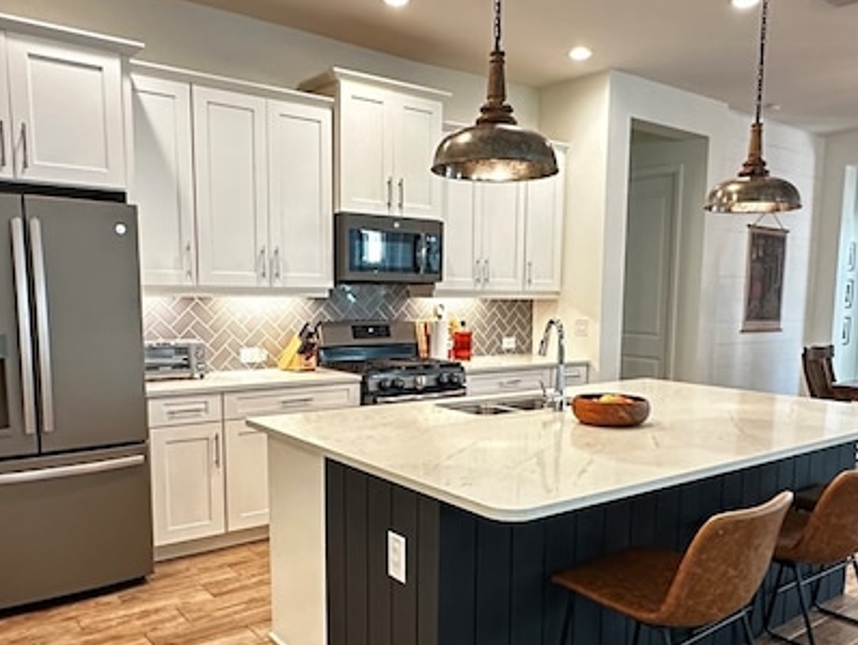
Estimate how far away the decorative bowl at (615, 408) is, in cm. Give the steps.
Opposite edges: (570, 407), (650, 407)
Physical span ≈ 29.3 cm
Apparent span = 650 - 570 = 80 px
Focal length ≈ 720 px
Depth = focal length · physical span / apparent span = 720 · 29.3 / 80 = 263.7 cm
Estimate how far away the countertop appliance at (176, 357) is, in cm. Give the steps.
Opposite edges: (144, 361), (206, 358)
Physical span ≈ 33.1 cm
Apparent span = √((206 - 144)² + (361 - 358)²) = 62 px
Depth = focal length · physical span / apparent span = 720 · 33.1 / 62 = 384.4 cm
